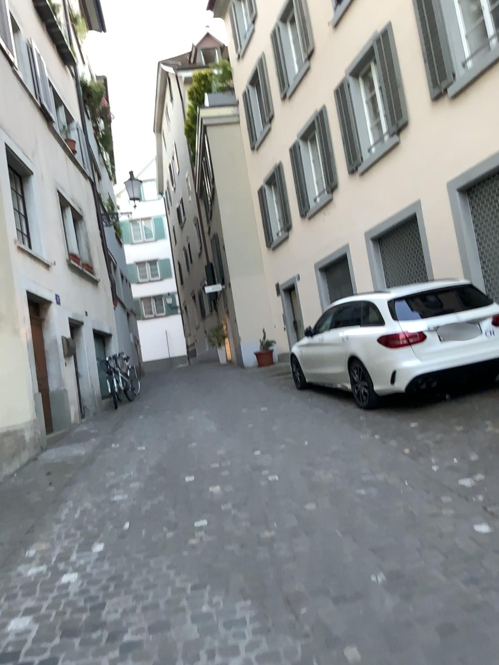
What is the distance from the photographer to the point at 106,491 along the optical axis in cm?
464

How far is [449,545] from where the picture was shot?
2826 millimetres

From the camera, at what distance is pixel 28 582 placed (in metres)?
3.06

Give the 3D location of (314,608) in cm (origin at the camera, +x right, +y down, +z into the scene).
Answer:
(29, 123, 242)

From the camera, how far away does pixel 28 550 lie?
3521mm

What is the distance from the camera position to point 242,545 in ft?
10.4

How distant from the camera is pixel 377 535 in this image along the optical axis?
10.1 feet

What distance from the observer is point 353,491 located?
3.85m

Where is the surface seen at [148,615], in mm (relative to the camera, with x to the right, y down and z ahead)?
(-455, 1320, 2523)

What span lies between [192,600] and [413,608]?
3.30 feet

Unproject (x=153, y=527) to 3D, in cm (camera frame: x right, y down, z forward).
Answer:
(-62, 132, 364)

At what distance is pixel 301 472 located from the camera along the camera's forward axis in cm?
440

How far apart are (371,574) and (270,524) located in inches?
35.9

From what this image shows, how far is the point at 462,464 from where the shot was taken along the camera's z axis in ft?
13.2
